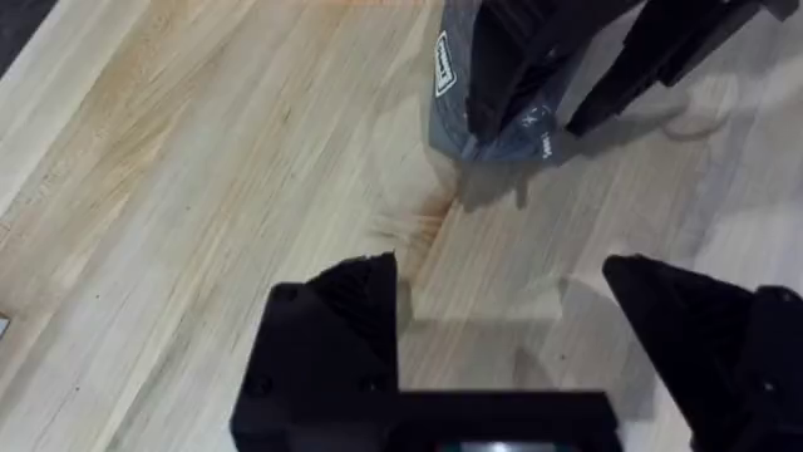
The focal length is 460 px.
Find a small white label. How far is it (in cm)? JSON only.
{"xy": [444, 73], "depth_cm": 29.4}
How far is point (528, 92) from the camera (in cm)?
19.3
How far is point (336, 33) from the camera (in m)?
0.37
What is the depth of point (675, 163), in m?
0.31
